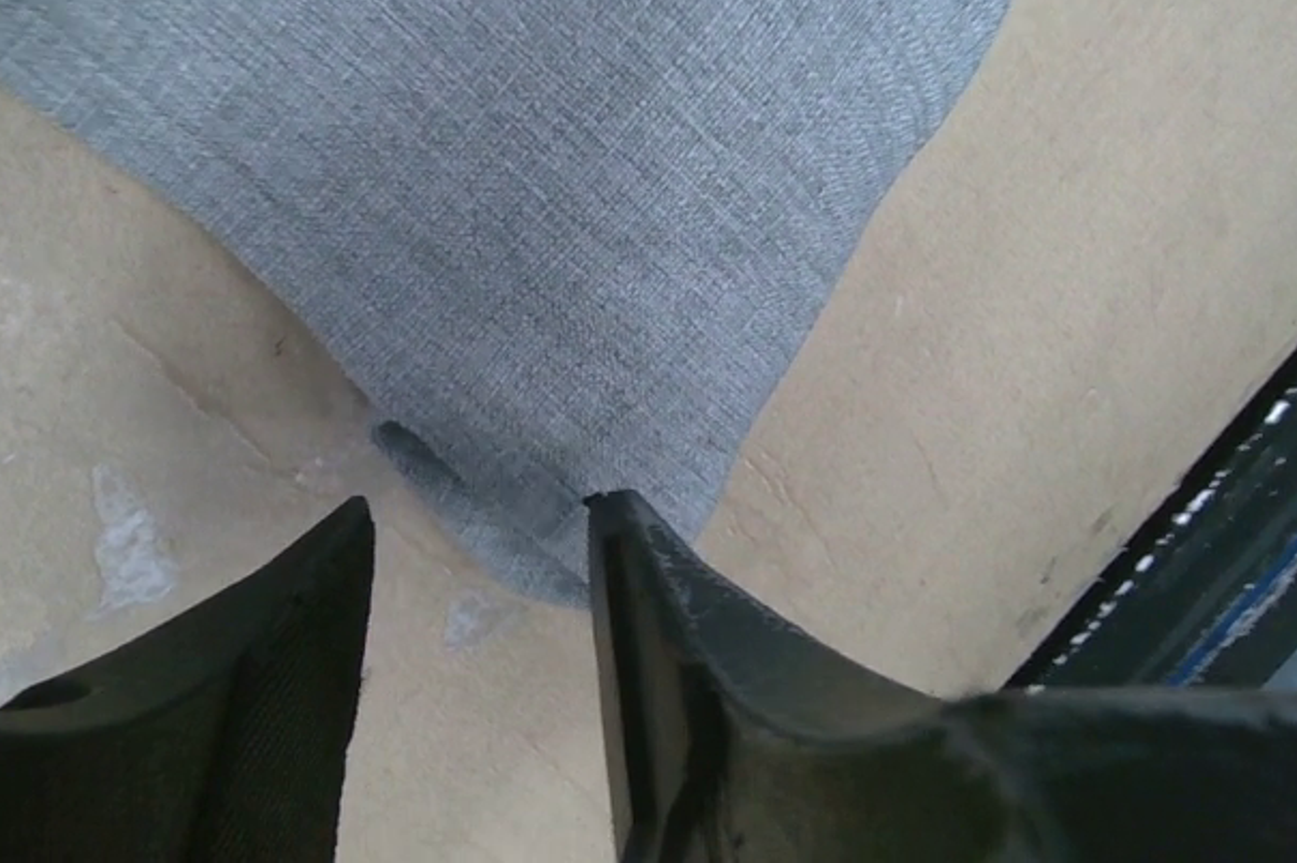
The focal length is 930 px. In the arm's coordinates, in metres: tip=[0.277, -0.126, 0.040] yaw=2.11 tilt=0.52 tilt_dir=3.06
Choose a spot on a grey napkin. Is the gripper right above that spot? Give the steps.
Grey napkin: at (533, 78)
Going straight down, the gripper lands at: (464, 453)
Error right in the image ~ 0.011 m
Error up in the image ~ 0.065 m
Image right, in the arm's axes = (cos(yaw), sin(yaw)) = (cos(2.11), sin(2.11)) = (-0.513, 0.858)
Image up, in the arm's axes = (-sin(yaw), cos(yaw)) = (-0.858, -0.513)
Move = error right * image right + error up * image up = 0.011 * (-0.513, 0.858) + 0.065 * (-0.858, -0.513) = (-0.061, -0.024) m
Goal = tip + move = (0.277, -0.126) + (-0.061, -0.024) = (0.216, -0.150) m
Distance to move = sqrt((-0.061)**2 + (-0.024)**2) = 0.066 m
Lined up (within 0.02 m)? 0.066 >= 0.02, so no
